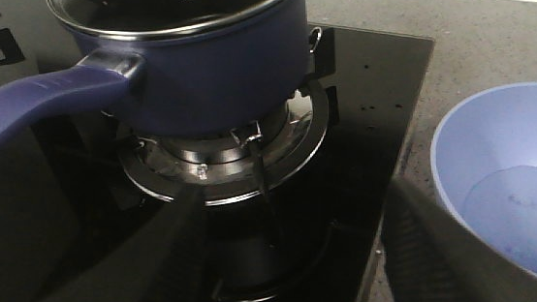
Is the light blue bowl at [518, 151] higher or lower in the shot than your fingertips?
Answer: Higher
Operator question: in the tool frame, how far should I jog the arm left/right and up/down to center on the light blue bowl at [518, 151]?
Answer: Right: 0.154 m and down: 0.088 m
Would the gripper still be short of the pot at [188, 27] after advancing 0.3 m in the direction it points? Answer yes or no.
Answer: No
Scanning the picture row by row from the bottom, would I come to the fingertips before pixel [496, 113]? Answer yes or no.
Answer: Yes
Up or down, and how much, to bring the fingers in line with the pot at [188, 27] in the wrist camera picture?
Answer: Up: 0.010 m
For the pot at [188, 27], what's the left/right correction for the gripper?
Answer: Left: 0.058 m
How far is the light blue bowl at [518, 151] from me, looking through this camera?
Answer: About 0.331 m
